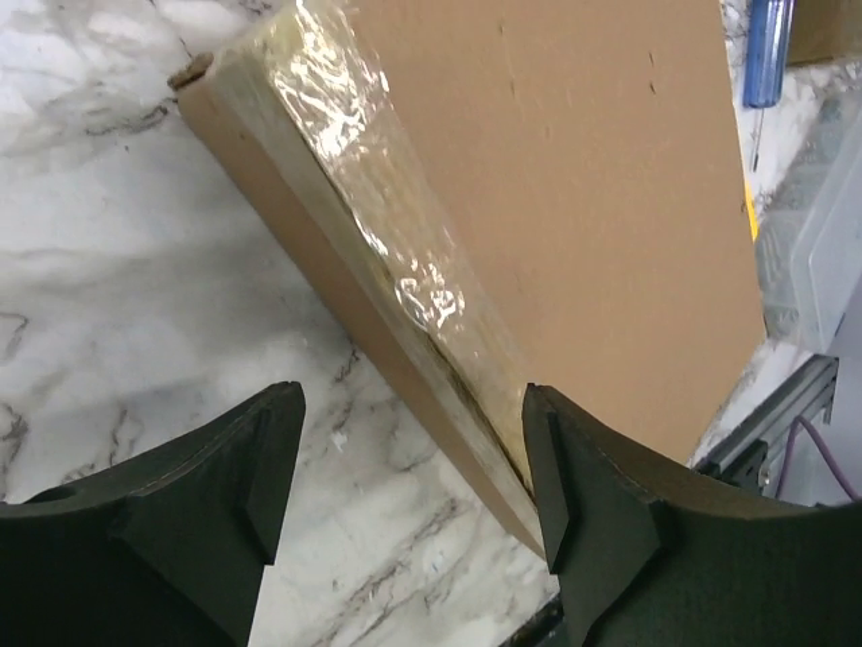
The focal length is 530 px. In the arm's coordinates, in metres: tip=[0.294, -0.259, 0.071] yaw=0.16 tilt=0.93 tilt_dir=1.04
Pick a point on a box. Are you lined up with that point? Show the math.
Box: pixel (509, 208)
Spot straight below the gripper: (316, 357)
Error right in the picture: about 0.031 m
Error up in the picture: about 0.053 m
Picture right, in the arm's axes = (cos(yaw), sin(yaw)) = (cos(0.16), sin(0.16)) = (0.987, 0.159)
Picture up, in the arm's axes = (-sin(yaw), cos(yaw)) = (-0.159, 0.987)
Move = error right * picture right + error up * picture up = 0.031 * (0.987, 0.159) + 0.053 * (-0.159, 0.987) = (0.022, 0.057) m
New position = tip + move = (0.294, -0.259) + (0.022, 0.057) = (0.316, -0.202) m
Length of the move = sqrt(0.022^2 + 0.057^2) = 0.061 m
Lined up (within 0.02 m)? 0.061 >= 0.02, so no
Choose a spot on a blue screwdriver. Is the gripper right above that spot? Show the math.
Blue screwdriver: pixel (758, 68)
Spot straight below the gripper: (316, 357)
Error right in the picture: about 0.326 m
Error up in the picture: about 0.150 m
Picture right, in the arm's axes = (cos(yaw), sin(yaw)) = (cos(0.16), sin(0.16)) = (0.987, 0.159)
Picture up, in the arm's axes = (-sin(yaw), cos(yaw)) = (-0.159, 0.987)
Move = error right * picture right + error up * picture up = 0.326 * (0.987, 0.159) + 0.150 * (-0.159, 0.987) = (0.298, 0.200) m
New position = tip + move = (0.294, -0.259) + (0.298, 0.200) = (0.592, -0.059) m
Length of the move = sqrt(0.298^2 + 0.200^2) = 0.359 m
Lined up (within 0.02 m)? 0.359 >= 0.02, so no
